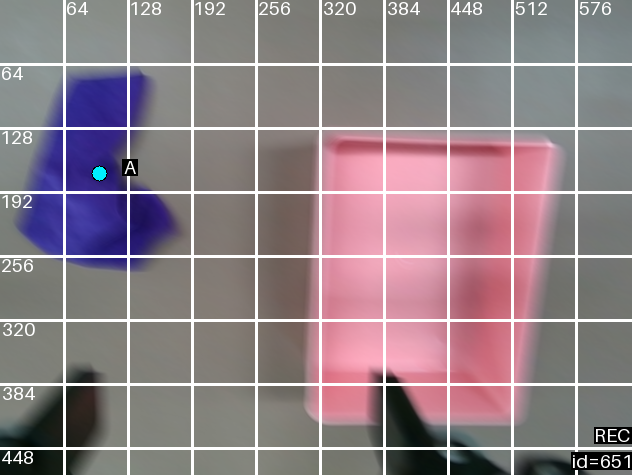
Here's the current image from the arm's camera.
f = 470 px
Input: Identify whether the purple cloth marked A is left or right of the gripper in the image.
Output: left
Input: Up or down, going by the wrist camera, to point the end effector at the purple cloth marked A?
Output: up
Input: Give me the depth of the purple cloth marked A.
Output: about 0.550 metres
